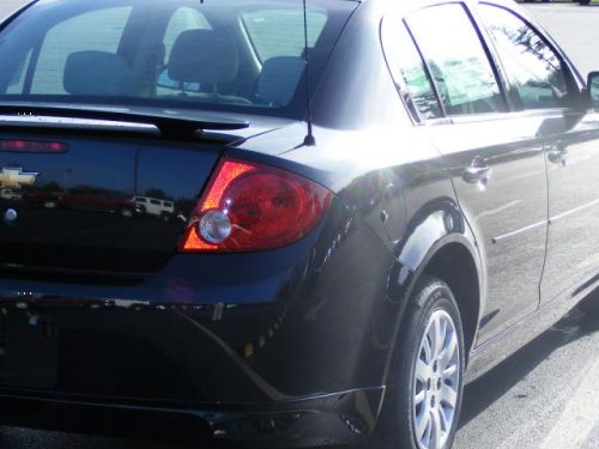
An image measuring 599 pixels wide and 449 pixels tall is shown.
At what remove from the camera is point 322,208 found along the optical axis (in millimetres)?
3815

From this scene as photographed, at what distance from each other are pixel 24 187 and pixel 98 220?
0.24 meters

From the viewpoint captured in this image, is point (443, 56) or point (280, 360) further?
point (443, 56)

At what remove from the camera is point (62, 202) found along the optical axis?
3.79 m

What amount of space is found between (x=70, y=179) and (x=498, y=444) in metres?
1.91

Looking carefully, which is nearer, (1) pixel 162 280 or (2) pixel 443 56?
(1) pixel 162 280

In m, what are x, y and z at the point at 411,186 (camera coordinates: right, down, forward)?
(0.34, -0.12, 4.22)

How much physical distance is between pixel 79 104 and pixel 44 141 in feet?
1.68

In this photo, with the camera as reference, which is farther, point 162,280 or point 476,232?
point 476,232

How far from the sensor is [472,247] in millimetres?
4589

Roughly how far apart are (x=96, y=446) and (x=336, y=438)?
1150mm

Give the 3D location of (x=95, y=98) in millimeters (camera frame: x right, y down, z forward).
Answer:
(-641, -395, 4352)

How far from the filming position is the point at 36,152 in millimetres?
3829

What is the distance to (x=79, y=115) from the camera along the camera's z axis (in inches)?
154

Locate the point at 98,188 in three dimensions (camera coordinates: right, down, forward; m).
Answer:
(-0.55, -0.10, 3.77)

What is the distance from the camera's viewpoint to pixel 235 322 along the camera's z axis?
12.1 ft

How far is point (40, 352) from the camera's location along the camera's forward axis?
378 cm

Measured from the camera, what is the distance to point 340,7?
4596mm

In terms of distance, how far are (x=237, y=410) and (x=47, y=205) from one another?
0.77 metres

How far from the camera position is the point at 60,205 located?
3797 millimetres

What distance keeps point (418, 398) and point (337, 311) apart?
0.66 meters
